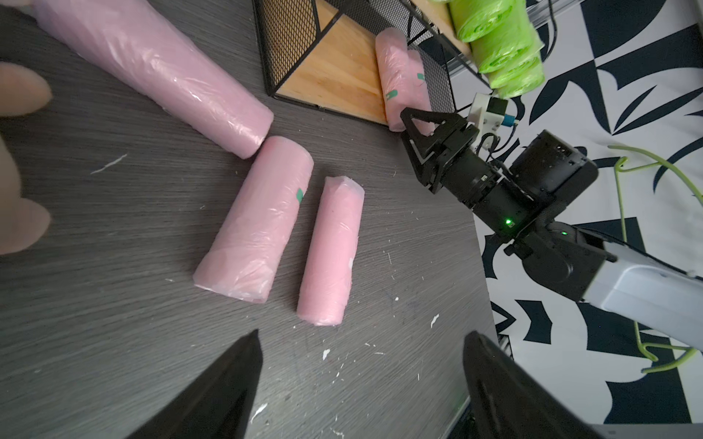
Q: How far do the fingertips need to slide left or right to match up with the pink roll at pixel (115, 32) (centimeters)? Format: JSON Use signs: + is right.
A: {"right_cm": -14.8}
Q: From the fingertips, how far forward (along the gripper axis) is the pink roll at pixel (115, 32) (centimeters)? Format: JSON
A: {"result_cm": 11.7}
